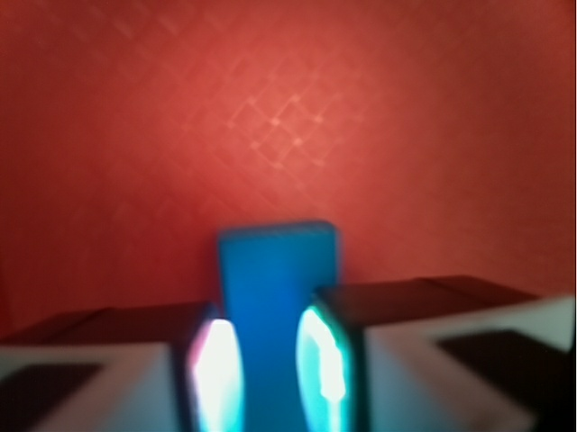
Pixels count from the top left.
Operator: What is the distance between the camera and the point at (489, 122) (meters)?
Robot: ~0.10 meters
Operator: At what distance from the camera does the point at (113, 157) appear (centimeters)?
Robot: ~9 centimeters
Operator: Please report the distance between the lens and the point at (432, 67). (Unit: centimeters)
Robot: ~9 centimeters
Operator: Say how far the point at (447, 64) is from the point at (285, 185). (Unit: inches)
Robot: ~3 inches
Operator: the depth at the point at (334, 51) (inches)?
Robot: ~4 inches
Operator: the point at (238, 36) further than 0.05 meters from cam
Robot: yes
